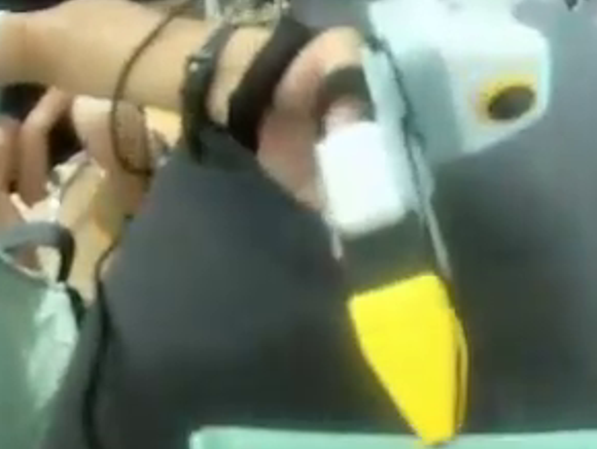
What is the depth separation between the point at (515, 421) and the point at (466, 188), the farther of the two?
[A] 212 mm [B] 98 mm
[B]
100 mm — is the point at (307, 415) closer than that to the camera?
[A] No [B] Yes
[A]
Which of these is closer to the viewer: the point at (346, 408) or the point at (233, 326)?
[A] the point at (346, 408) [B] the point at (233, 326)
[A]
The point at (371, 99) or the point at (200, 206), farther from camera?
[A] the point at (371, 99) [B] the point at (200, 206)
[B]
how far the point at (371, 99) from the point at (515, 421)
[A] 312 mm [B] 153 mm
[B]
